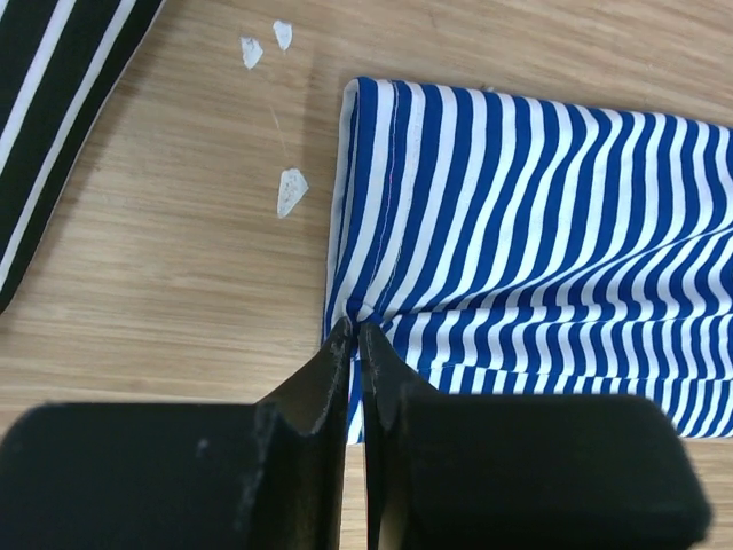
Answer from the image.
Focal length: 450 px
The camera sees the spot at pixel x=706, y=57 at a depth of 15.2 cm.
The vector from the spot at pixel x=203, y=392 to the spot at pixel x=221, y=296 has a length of 4.1 cm.
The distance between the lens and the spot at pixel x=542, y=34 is 14.0 cm.
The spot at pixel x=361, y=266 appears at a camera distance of 15.1 cm.
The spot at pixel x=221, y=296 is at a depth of 15.5 cm.
